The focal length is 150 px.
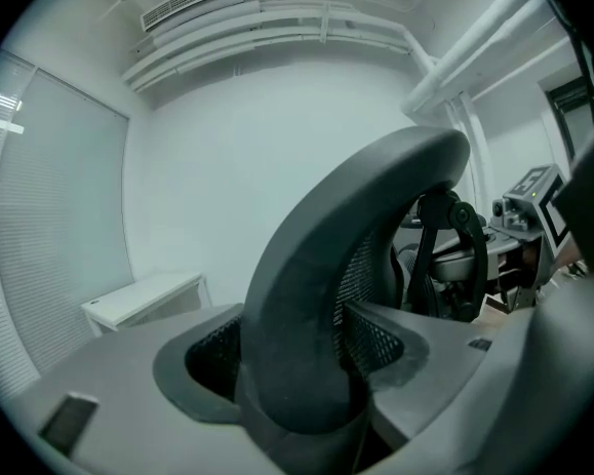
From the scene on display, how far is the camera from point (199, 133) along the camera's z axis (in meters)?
1.09

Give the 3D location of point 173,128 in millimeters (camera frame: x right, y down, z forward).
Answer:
(-1232, -1071, 1084)

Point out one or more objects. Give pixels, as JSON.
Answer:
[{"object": "desk", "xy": [145, 300]}, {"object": "office chair", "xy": [318, 277]}]

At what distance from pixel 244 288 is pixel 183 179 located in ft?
3.62

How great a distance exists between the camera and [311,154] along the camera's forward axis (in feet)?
3.66

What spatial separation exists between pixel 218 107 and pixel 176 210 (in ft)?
3.40

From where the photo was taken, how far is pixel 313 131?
109.8 cm

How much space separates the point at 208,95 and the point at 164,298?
179.2 centimetres

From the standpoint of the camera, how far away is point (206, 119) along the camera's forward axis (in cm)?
108.1

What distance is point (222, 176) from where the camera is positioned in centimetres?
113.2

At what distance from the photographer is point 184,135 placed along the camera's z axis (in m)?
1.09

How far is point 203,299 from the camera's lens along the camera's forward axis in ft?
3.86

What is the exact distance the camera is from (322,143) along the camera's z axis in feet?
3.63

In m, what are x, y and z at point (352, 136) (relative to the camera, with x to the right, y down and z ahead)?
(0.464, -0.832, 1.099)

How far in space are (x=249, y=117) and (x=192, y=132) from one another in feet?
1.88
